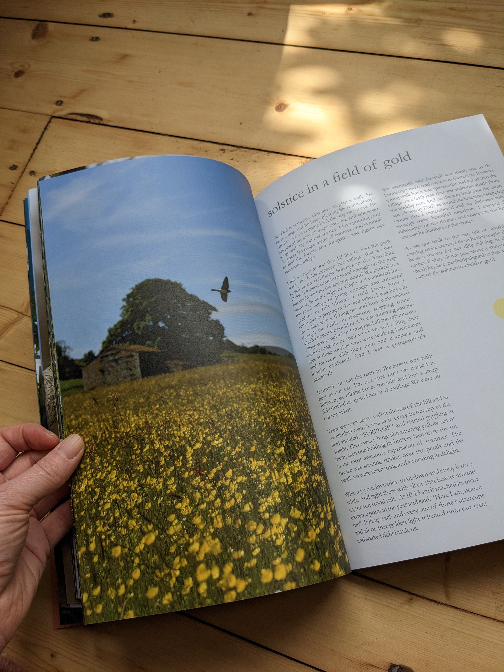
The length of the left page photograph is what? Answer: About 235 mm.
